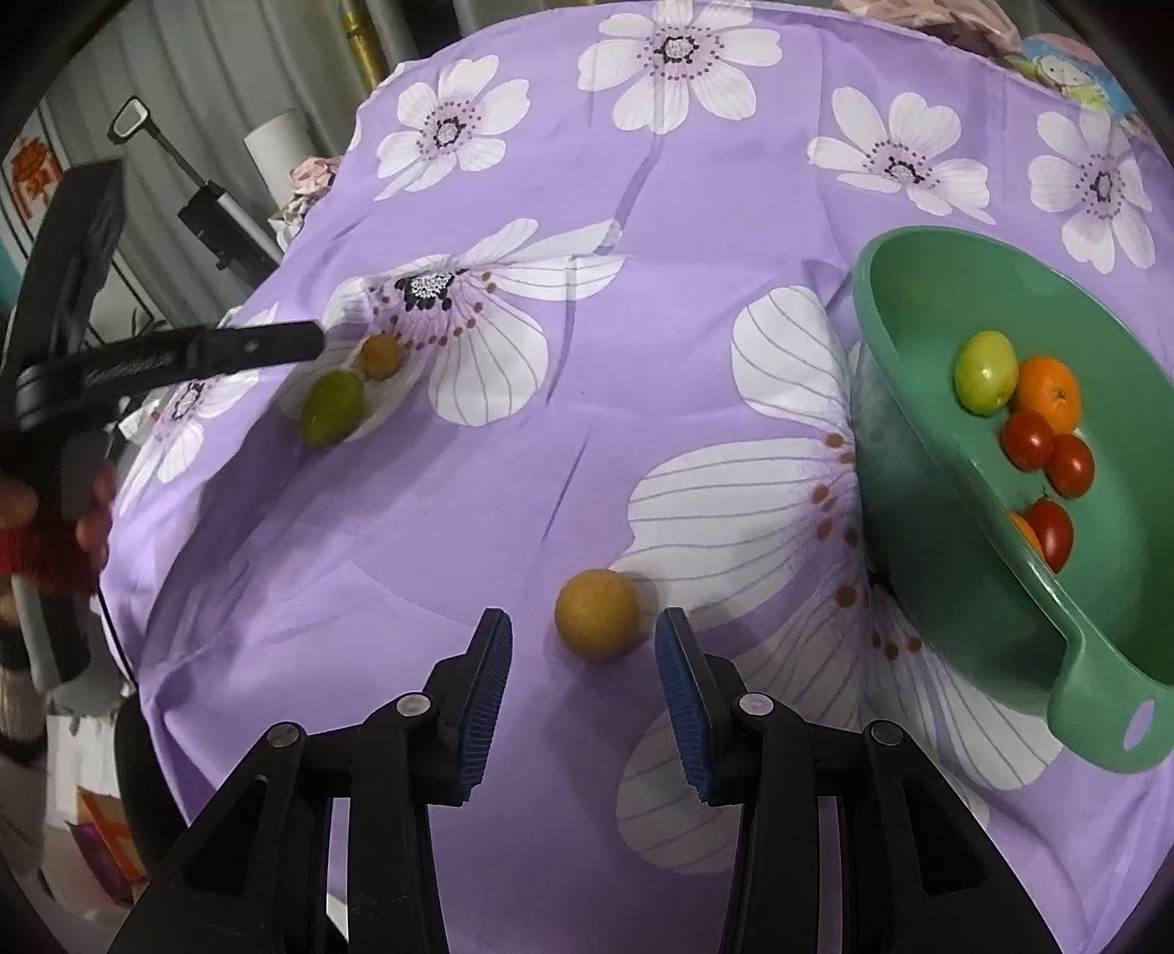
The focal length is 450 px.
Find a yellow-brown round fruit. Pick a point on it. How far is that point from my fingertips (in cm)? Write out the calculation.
Where the fingertips would meet: pixel (588, 628), depth ≈ 12.9 cm
Yellow-brown round fruit: pixel (599, 613), depth ≈ 12.8 cm
Ahead = object depth - fingertip depth = 12.8 - 12.9 = -0.1 cm
Right of the fingertips ≈ 0.3 cm
Down from the fingertips ≈ -0.5 cm
Total distance = √(ahead² + right² + down²) = √((-0.1)² + 0.3² + (-0.5)²) = 0.6 cm
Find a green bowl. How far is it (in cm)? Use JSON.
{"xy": [946, 543], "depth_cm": 7.9}
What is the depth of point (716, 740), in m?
0.07
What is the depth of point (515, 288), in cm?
22.9
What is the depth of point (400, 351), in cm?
24.8
